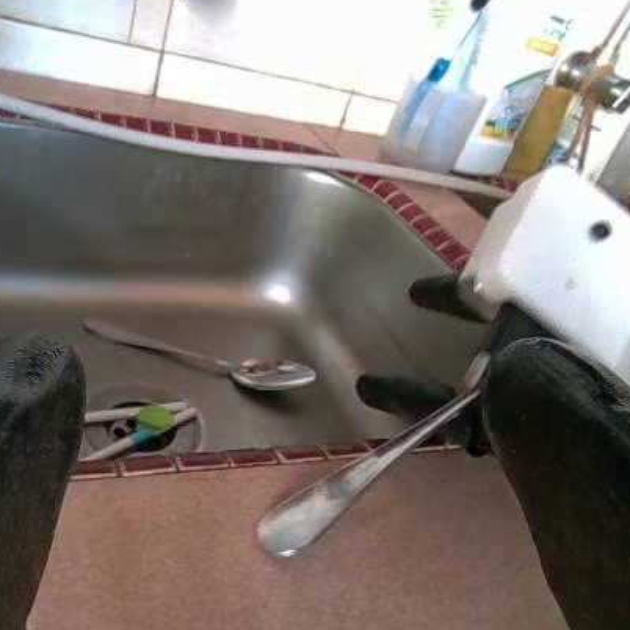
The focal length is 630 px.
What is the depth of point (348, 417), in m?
0.492
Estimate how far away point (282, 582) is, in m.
0.190
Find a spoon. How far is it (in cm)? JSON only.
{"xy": [268, 375], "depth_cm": 49.7}
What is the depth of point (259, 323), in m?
0.552
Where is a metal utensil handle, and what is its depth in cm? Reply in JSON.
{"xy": [290, 527], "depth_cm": 20.0}
